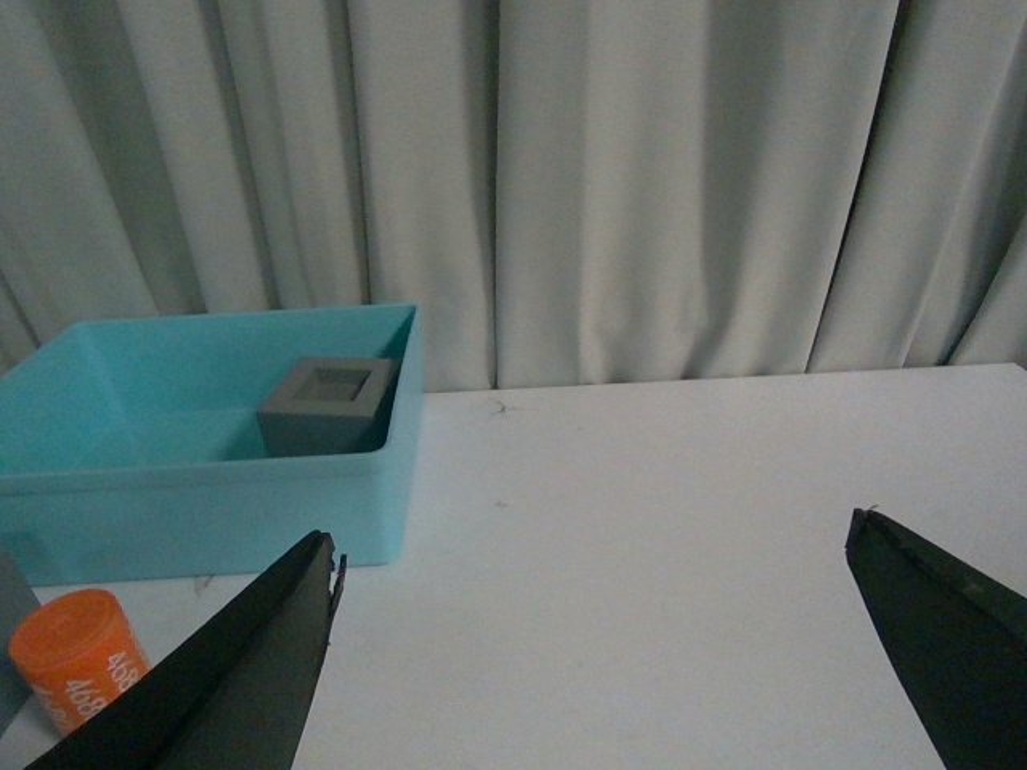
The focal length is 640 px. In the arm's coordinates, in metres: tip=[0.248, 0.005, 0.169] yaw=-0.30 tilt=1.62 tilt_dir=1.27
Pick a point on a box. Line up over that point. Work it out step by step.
Box: pixel (329, 403)
Going straight down, the gripper lands: below the image
Error right in the image ~ -0.152 m
Error up in the image ~ 0.341 m
Image right, in the arm's axes = (cos(yaw), sin(yaw)) = (cos(-0.30), sin(-0.30)) = (0.955, -0.296)
Image up, in the arm's axes = (-sin(yaw), cos(yaw)) = (0.296, 0.955)
Move = error right * image right + error up * image up = -0.152 * (0.955, -0.296) + 0.341 * (0.296, 0.955) = (-0.044, 0.371) m
Goal = tip + move = (0.248, 0.005) + (-0.044, 0.371) = (0.204, 0.376) m
Distance to move = sqrt((-0.044)**2 + 0.371**2) = 0.374 m
Already lined up (within 0.02 m)? 0.374 >= 0.02, so no
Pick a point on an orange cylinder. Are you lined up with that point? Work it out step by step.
Orange cylinder: pixel (73, 658)
Going straight down, the gripper lands: below the image
Error right in the image ~ -0.223 m
Error up in the image ~ 0.128 m
Image right, in the arm's axes = (cos(yaw), sin(yaw)) = (cos(-0.30), sin(-0.30)) = (0.955, -0.296)
Image up, in the arm's axes = (-sin(yaw), cos(yaw)) = (0.296, 0.955)
Move = error right * image right + error up * image up = -0.223 * (0.955, -0.296) + 0.128 * (0.296, 0.955) = (-0.175, 0.188) m
Goal = tip + move = (0.248, 0.005) + (-0.175, 0.188) = (0.073, 0.193) m
Distance to move = sqrt((-0.175)**2 + 0.188**2) = 0.257 m
Lined up (within 0.02 m)? 0.257 >= 0.02, so no
